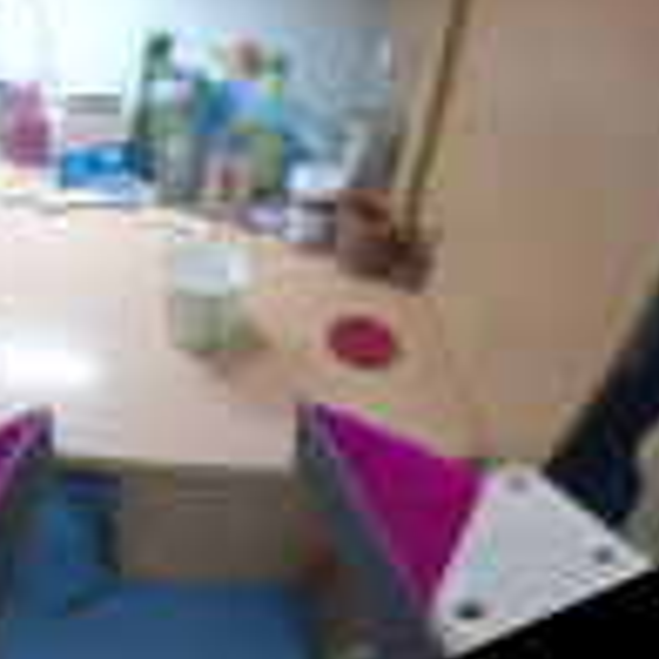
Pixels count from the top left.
Of the pale green cup at [211, 292] and the tall wooden panel at [581, 10], the more remote from the camera is the pale green cup.
The distance between the lens and the light wooden desk at [63, 332] is 0.638 m.
Looking through the camera, the spot at [265, 36] is about 1.012 m away.
